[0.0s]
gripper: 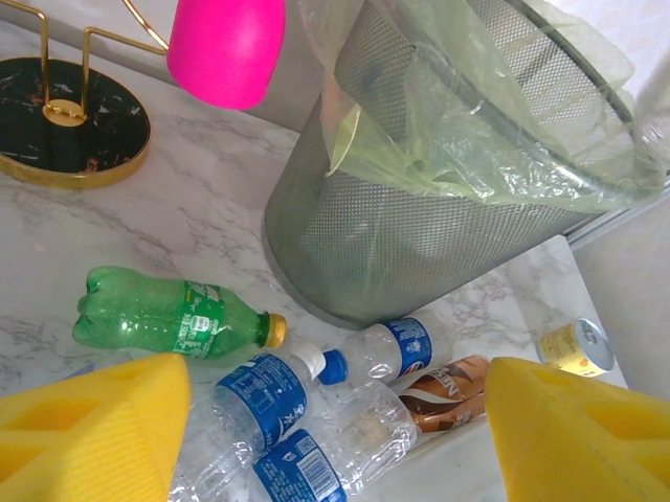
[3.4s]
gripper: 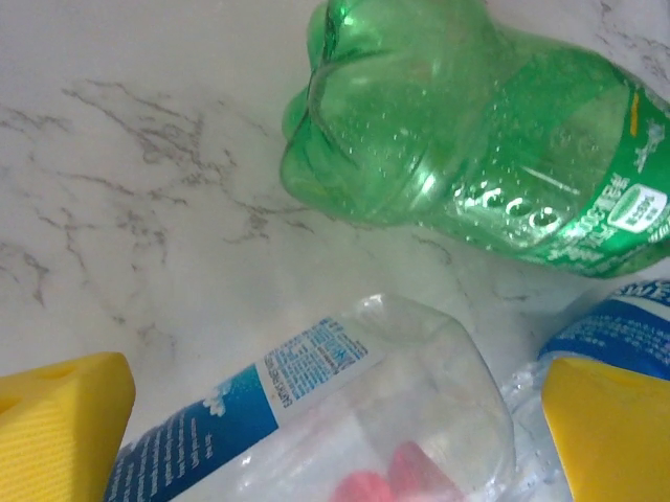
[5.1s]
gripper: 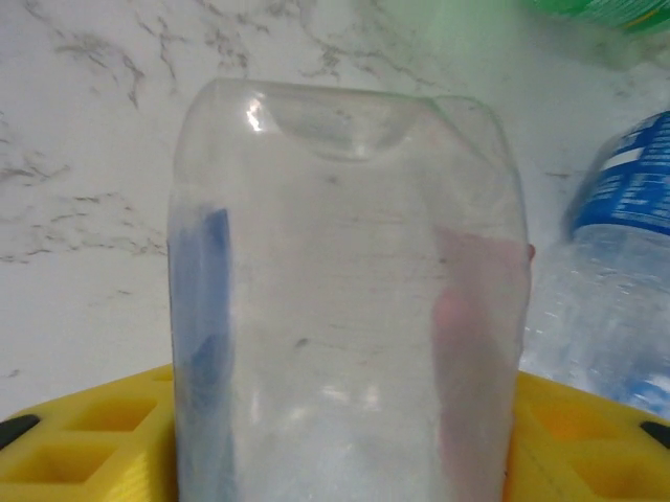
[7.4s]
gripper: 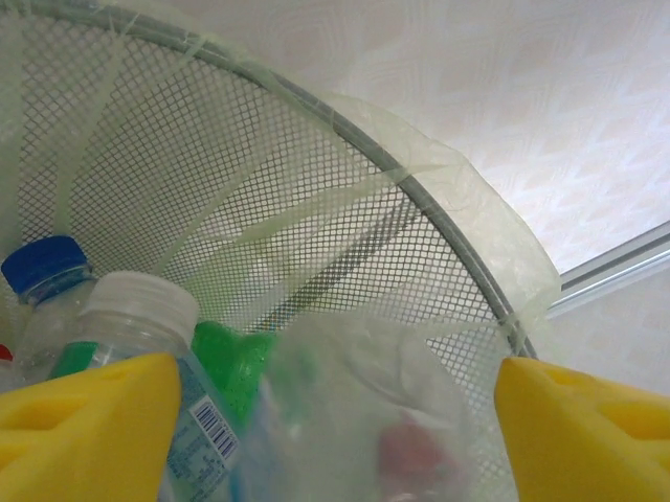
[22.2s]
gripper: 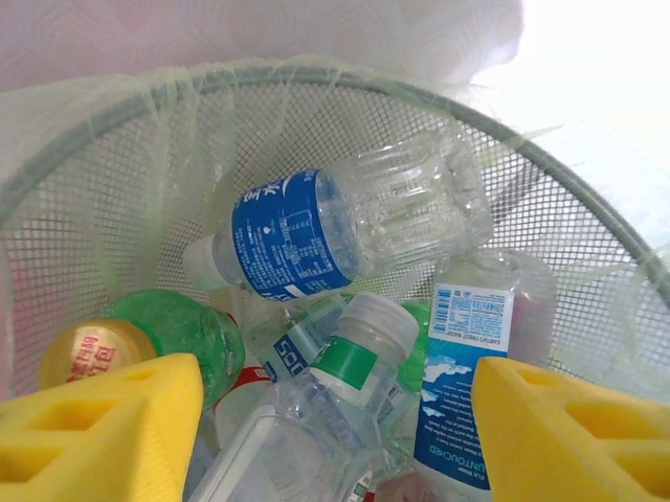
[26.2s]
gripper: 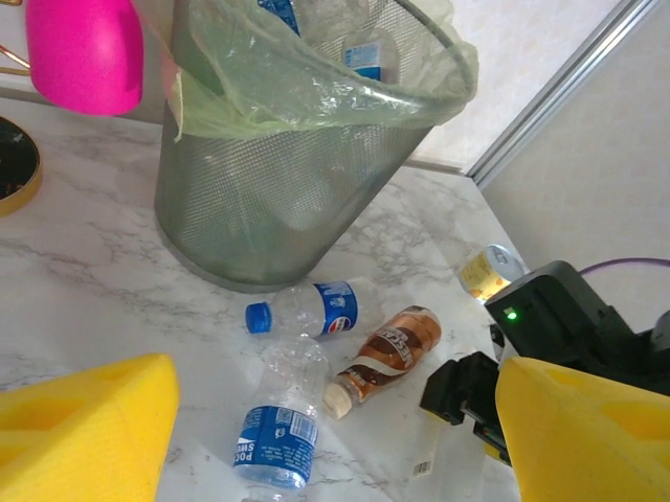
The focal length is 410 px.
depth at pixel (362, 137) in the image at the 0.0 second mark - 26.6 centimeters
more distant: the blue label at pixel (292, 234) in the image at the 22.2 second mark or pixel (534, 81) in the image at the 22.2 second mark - pixel (534, 81) in the image at the 22.2 second mark
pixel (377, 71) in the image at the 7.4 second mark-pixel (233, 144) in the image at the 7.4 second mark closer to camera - pixel (233, 144) in the image at the 7.4 second mark
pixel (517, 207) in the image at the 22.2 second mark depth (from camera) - 22.5 centimeters
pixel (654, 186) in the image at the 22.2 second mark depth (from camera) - 19.4 centimeters
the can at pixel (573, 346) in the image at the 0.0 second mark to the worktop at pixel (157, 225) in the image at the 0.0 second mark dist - 53.2 centimeters
